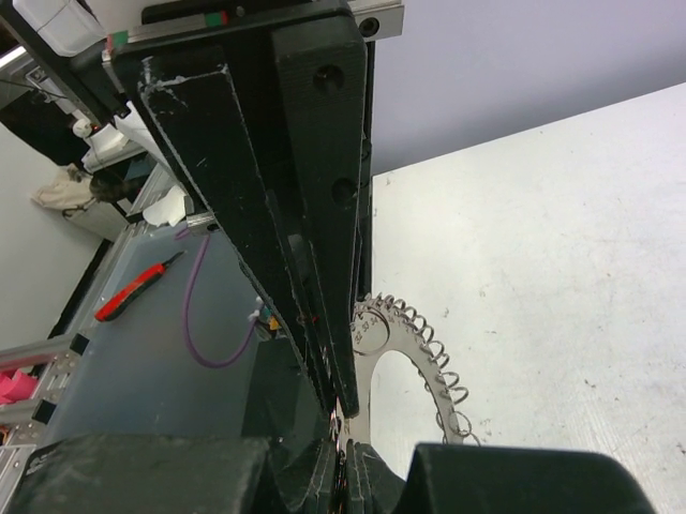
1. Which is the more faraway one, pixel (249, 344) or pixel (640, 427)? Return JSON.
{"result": "pixel (249, 344)"}
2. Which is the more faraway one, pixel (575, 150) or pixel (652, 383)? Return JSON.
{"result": "pixel (575, 150)"}
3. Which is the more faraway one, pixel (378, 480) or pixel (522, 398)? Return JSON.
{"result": "pixel (522, 398)"}
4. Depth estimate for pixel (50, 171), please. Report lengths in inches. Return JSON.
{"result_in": 97.6}
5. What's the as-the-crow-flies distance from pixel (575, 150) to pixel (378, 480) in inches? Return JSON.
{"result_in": 23.5}
